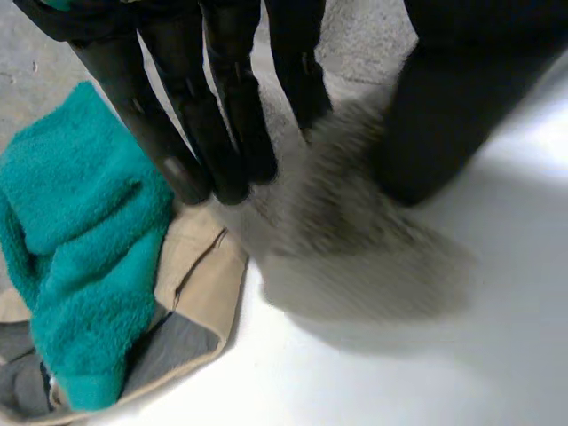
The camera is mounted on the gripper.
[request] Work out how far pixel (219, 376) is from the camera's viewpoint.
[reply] about 16.4 centimetres
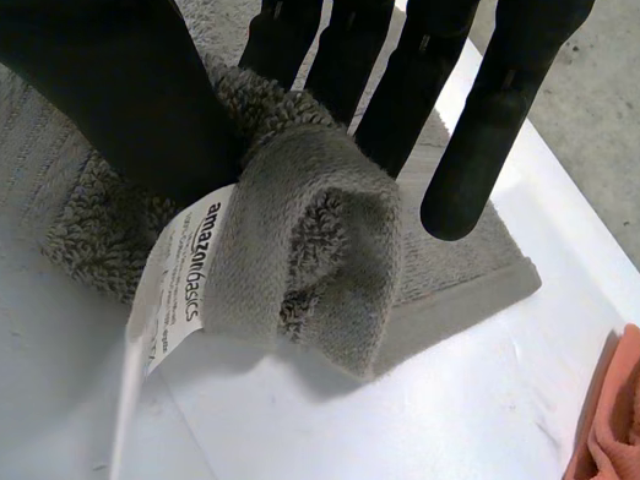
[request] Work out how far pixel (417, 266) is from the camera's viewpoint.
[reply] about 22.5 centimetres
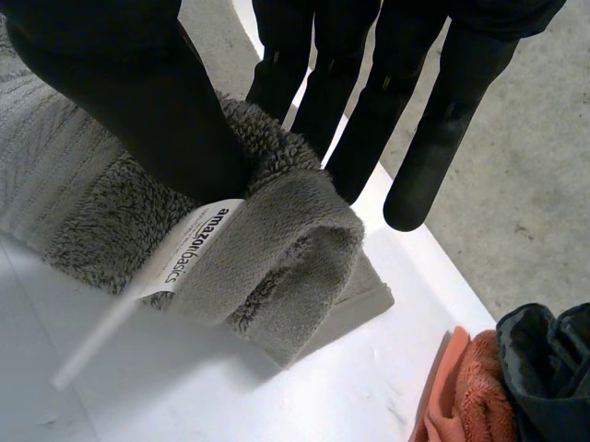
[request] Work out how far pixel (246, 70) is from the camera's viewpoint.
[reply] about 36.7 centimetres
